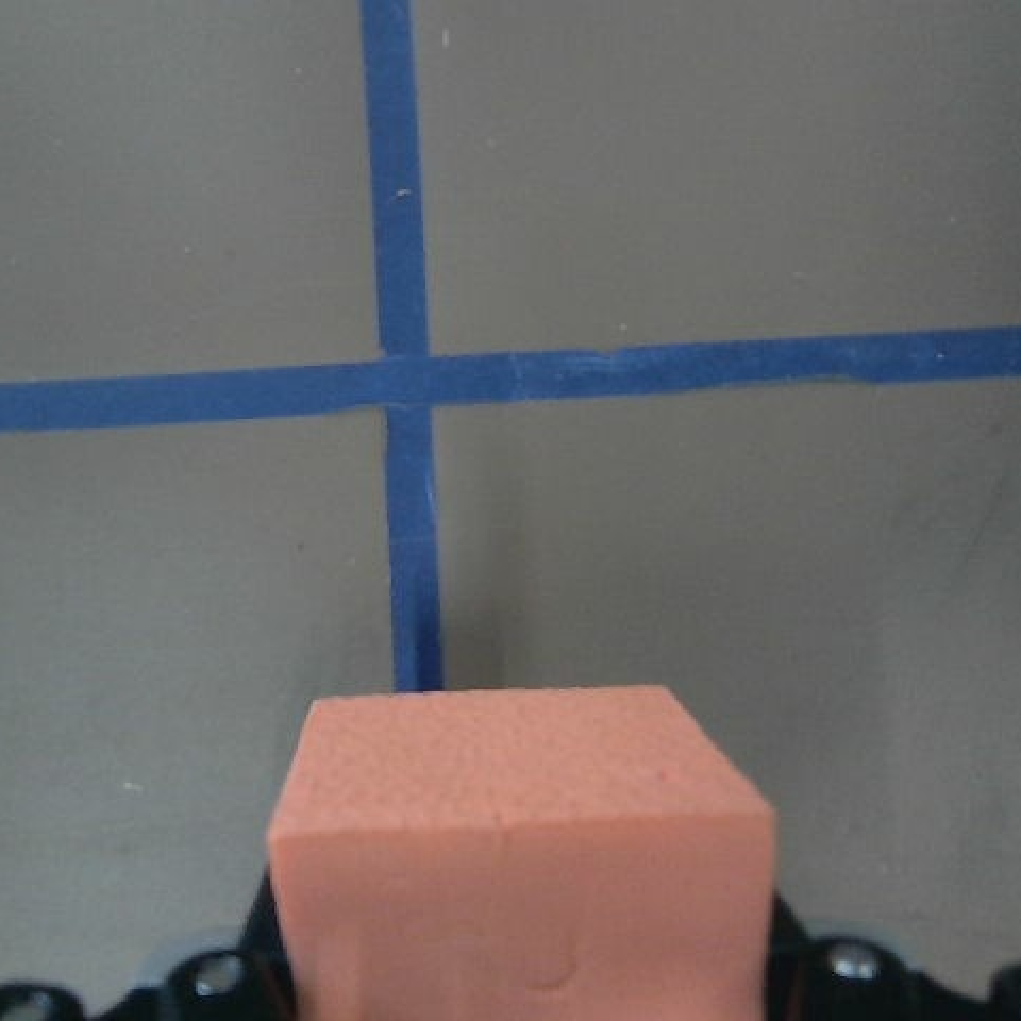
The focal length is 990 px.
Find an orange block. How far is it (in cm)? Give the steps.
Position in the image: (496, 856)
Endpoints: (271, 854), (773, 854)
Size in the image = 773 - 271 = 502 px
Real size ≈ 5.9 cm
Distance from the camera = focal length × real size / size in the image = 990 × 5.9 / 502 = 11.6 cm
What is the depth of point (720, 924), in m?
0.115
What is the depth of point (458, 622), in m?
0.199
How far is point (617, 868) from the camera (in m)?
0.116
